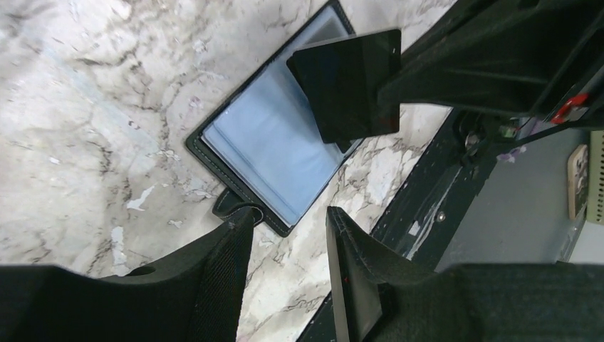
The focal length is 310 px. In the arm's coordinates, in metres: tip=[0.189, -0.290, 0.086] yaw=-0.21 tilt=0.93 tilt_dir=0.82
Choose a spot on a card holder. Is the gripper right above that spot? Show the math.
Card holder: pixel (244, 192)
Where the gripper would land: (234, 193)
Offset right in the image ≈ 0.007 m
Offset up in the image ≈ 0.000 m
Image right, in the arm's axes = (cos(yaw), sin(yaw)) = (cos(-0.21), sin(-0.21)) = (0.978, -0.208)
Image up, in the arm's axes = (-sin(yaw), cos(yaw)) = (0.208, 0.978)
Move = offset right × image right + offset up × image up = 0.007 × (0.978, -0.208) + 0.000 × (0.208, 0.978) = (0.007, -0.001) m
New position = tip + move = (0.189, -0.290) + (0.007, -0.001) = (0.196, -0.291) m
Distance to move = √(0.007² + (-0.001)²) = 0.007 m
Lined up (within 0.02 m)? 0.007 < 0.02, so yes
